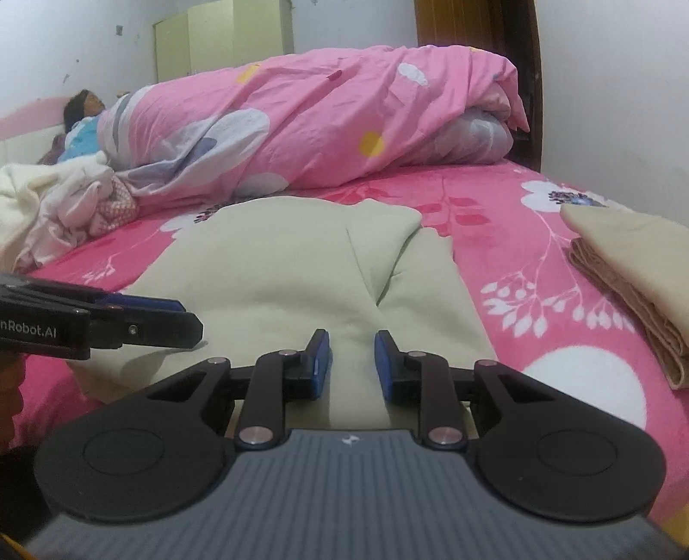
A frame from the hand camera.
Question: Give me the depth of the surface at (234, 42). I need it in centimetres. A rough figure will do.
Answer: The camera is 173 cm from the surface at (234, 42).

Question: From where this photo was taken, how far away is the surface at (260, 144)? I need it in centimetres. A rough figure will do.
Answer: Looks like 50 cm.

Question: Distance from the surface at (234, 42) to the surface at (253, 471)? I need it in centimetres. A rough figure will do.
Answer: About 246 cm.

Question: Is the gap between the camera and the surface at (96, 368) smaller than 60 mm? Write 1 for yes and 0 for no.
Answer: 0

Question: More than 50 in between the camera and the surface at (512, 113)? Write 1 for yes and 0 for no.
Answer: 0

